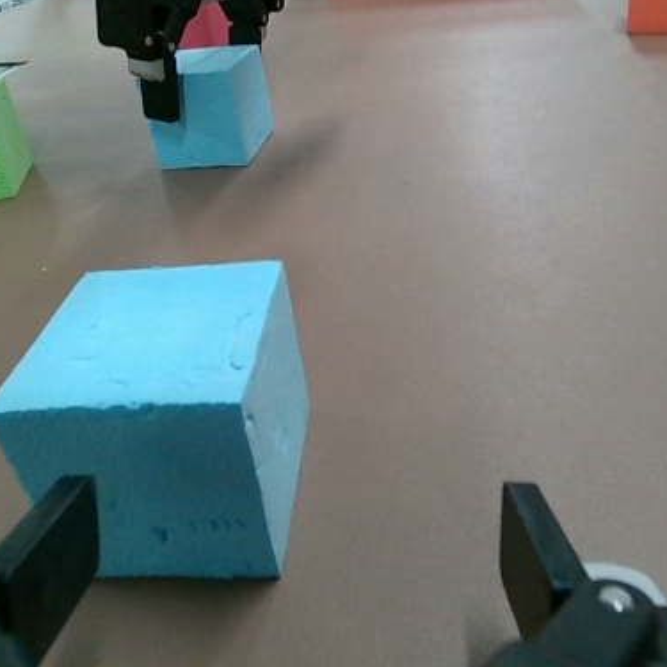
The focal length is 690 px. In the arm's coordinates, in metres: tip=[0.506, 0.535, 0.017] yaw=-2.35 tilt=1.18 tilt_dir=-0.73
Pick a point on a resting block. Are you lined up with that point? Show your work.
Resting block: pixel (159, 388)
Where the gripper would land if lowered vertically: (322, 569)
Error right in the picture ≈ -0.029 m
Error up in the picture ≈ 0.005 m
Picture right, in the arm's axes = (cos(yaw), sin(yaw)) = (cos(-2.35), sin(-2.35)) = (-0.703, -0.711)
Picture up, in the arm's axes = (-sin(yaw), cos(yaw)) = (0.711, -0.703)
Move = error right · picture right + error up · picture up = -0.029 · (-0.703, -0.711) + 0.005 · (0.711, -0.703) = (0.024, 0.017) m
New position = tip + move = (0.506, 0.535) + (0.024, 0.017) = (0.530, 0.552) m
Distance to move = √(0.024² + 0.017²) = 0.029 m
Lined up (within 0.02 m)? 0.029 ≥ 0.02, so no
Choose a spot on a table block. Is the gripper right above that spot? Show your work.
Table block: pixel (226, 125)
Where the gripper would land if lowered vertically: (322, 569)
Error right in the picture ≈ -0.061 m
Error up in the picture ≈ 0.285 m
Picture right, in the arm's axes = (cos(yaw), sin(yaw)) = (cos(-2.35), sin(-2.35)) = (-0.703, -0.711)
Picture up, in the arm's axes = (-sin(yaw), cos(yaw)) = (0.711, -0.703)
Move = error right · picture right + error up · picture up = -0.061 · (-0.703, -0.711) + 0.285 · (0.711, -0.703) = (0.246, -0.157) m
New position = tip + move = (0.506, 0.535) + (0.246, -0.157) = (0.752, 0.378) m
Distance to move = √(0.246² + (-0.157)²) = 0.292 m
Lined up (within 0.02 m)? 0.292 ≥ 0.02, so no
